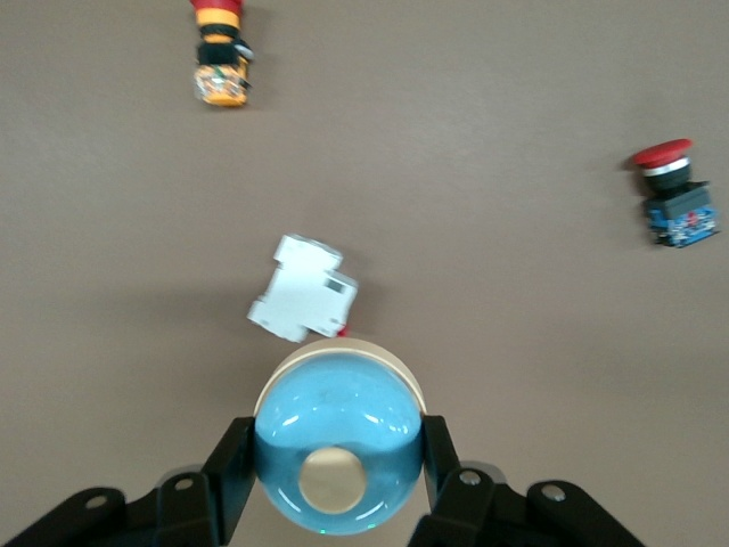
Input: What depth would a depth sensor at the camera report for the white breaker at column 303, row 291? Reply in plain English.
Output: The distance between the lens and the white breaker at column 303, row 291 is 34.0 centimetres.
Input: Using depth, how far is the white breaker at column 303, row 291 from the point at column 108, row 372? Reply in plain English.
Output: The segment joining the white breaker at column 303, row 291 and the point at column 108, row 372 has a length of 20.2 centimetres.
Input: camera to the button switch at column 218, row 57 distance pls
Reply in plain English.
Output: The picture puts the button switch at column 218, row 57 at a depth of 32.1 centimetres.
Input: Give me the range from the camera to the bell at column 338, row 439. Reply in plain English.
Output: The depth at the bell at column 338, row 439 is 12.9 centimetres.
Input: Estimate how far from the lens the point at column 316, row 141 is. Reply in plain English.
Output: The camera is separated from the point at column 316, row 141 by 35.6 centimetres.
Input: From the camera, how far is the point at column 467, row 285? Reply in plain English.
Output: The estimated depth of the point at column 467, row 285 from the camera is 37.3 centimetres.
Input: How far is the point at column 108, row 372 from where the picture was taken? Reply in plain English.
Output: The point at column 108, row 372 appears at a camera distance of 38.9 centimetres.
